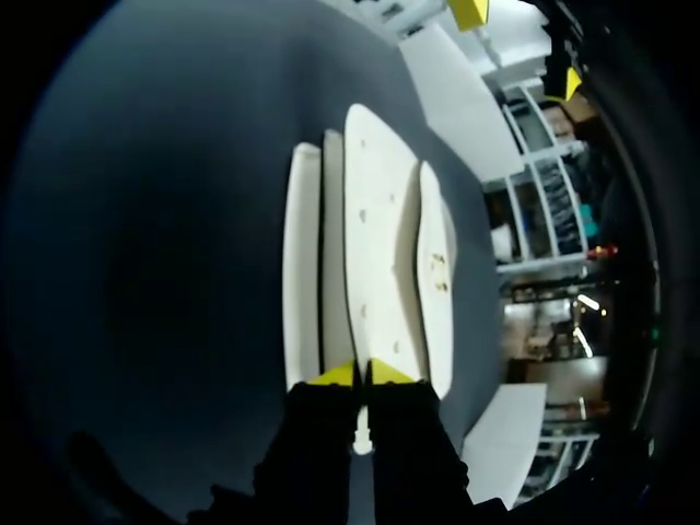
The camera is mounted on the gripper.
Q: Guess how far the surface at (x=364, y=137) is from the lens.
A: 12.7 centimeters
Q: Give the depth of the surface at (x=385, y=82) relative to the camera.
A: 29.2 centimeters
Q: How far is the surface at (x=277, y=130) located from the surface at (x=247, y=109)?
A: 3.2 centimeters
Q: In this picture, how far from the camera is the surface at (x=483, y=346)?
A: 41.1 centimeters
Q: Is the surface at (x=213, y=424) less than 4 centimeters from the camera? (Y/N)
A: N
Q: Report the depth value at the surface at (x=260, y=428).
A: 11.2 centimeters
